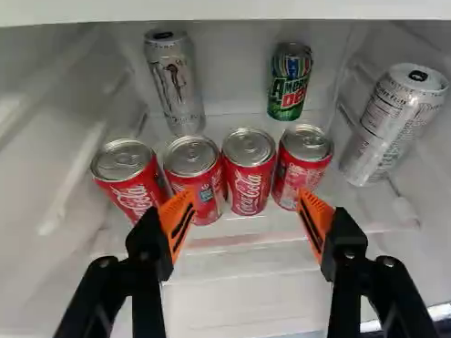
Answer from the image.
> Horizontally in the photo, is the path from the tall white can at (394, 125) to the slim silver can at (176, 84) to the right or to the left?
left
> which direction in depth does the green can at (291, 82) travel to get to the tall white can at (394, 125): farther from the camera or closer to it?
closer
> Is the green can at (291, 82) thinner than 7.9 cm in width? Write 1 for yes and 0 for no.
1
